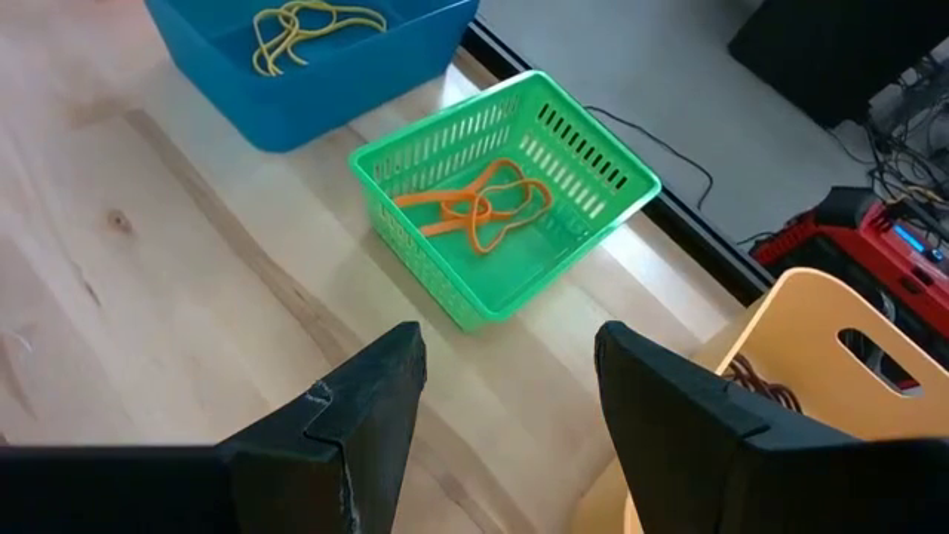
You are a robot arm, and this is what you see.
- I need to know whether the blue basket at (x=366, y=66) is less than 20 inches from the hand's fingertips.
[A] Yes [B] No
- A
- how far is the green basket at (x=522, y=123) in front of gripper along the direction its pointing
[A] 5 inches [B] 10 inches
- B
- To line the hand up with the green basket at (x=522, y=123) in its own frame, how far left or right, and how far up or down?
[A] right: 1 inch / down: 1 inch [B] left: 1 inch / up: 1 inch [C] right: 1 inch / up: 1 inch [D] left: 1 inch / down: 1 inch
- C
